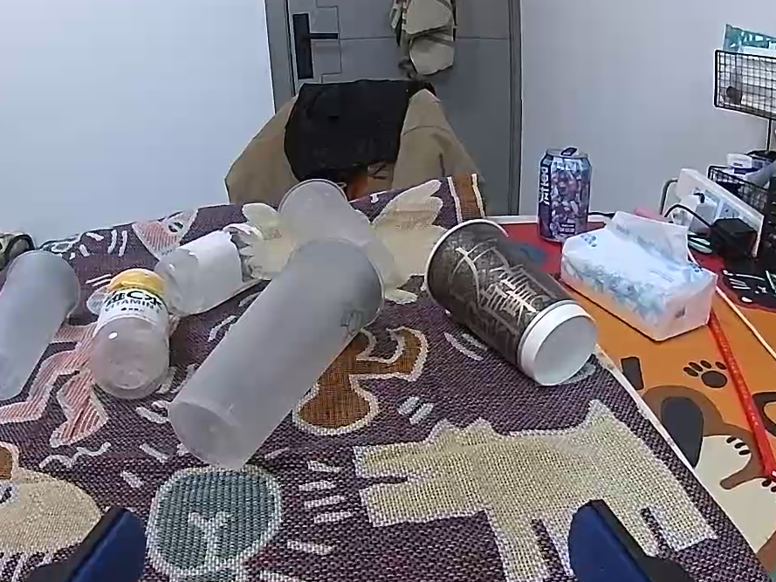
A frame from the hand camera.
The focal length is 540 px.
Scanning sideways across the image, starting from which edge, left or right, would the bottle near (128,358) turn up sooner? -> Left
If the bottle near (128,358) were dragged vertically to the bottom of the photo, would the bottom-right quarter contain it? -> No
